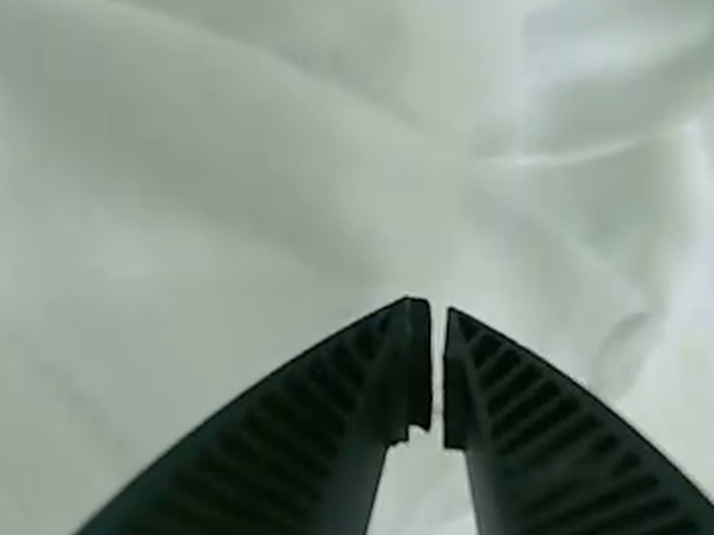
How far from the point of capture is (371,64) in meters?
0.142

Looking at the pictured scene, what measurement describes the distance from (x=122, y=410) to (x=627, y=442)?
3.59 inches

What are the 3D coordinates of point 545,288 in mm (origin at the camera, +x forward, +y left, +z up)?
(151, -32, -4)

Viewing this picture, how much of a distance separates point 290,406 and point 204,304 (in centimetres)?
4.8

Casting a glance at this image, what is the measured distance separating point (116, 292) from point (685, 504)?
99 millimetres

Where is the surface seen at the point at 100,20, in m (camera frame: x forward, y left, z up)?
(0.142, 0.039, 0.038)

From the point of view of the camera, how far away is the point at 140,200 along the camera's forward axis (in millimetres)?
150

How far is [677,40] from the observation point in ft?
0.457

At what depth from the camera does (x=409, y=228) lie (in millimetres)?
149

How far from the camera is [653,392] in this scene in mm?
155

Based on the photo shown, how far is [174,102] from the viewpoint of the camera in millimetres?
145

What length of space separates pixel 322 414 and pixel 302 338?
47 mm

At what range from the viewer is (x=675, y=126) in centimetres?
14.3

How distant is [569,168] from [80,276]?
8.1cm

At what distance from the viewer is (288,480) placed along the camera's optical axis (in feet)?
0.322

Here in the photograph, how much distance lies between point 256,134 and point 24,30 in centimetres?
3.7

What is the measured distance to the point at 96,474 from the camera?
162 millimetres

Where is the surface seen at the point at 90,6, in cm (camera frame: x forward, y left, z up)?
(14.2, 4.0, 4.0)
